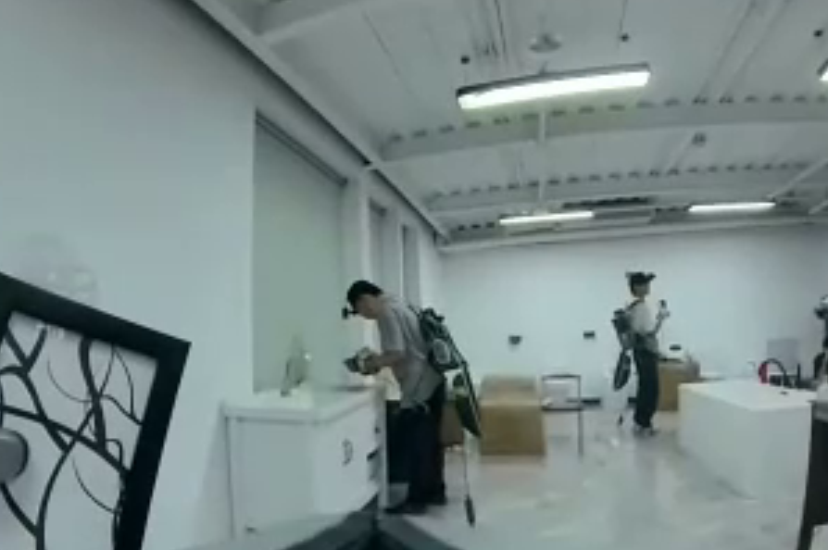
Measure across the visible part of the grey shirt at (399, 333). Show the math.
Real size: about 68.8 cm
Edges: (384, 296), (426, 401)
Apparent size = sqrt((426 - 384)^2 + (401 - 296)^2) = 113 px
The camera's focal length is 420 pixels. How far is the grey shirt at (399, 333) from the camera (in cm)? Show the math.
Distance = focal length * real size / apparent size = 420 * 68.8 / 113 = 255.7 cm
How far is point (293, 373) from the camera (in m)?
2.415
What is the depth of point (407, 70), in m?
2.732
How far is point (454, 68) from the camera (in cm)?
269.4
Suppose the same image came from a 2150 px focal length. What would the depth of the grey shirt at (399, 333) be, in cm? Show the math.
Distance = focal length * real size / apparent size = 2150 * 68.8 / 113 = 1309.0 cm
